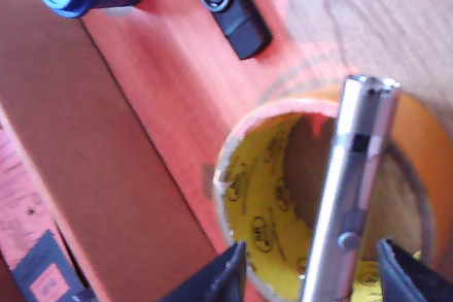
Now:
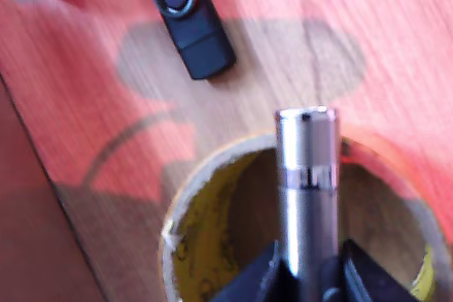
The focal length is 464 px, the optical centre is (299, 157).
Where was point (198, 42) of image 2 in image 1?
[238, 28]
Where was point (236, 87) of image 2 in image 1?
[276, 60]
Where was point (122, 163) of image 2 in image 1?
[204, 135]
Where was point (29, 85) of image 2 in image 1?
[133, 81]
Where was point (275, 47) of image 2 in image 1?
[302, 20]
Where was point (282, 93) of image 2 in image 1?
[313, 60]
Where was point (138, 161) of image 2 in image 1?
[215, 132]
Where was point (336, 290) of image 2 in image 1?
moved
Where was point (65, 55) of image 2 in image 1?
[152, 54]
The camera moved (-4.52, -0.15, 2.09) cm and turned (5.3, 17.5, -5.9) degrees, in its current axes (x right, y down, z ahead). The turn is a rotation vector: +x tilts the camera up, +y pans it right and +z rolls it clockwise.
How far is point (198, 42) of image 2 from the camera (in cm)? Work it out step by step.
Same point in image 1: (238, 28)
Lens distortion: small
Corrected for the turn = (238, 28) rotated by (-5.3, -17.5, 5.9) degrees = (99, 51)
Parallax in x = 99 - 198 = -99 px
Pixels from centre = 99 - 299 = -200 px
Depth = (focal length * move right - pixels from centre * move ahead) / parallax = (464 * (-4.52) - (-200) * 2.09) / (-99) = (-2097.28 - (-418)) / (-99) = -1679.28 / (-99) = 17.0 cm
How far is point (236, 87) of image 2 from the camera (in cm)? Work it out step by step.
Same point in image 1: (276, 60)
Lens distortion: small
Corrected for the turn = (276, 60) rotated by (-5.3, -17.5, 5.9) degrees = (137, 90)
Parallax in x = 137 - 236 = -99 px
Pixels from centre = 137 - 299 = -162 px
Depth = (focal length * move right - pixels from centre * move ahead) / parallax = (464 * (-4.52) - (-162) * 2.09) / (-99) = (-2097.28 - (-338.58)) / (-99) = -1758.7 / (-99) = 17.8 cm
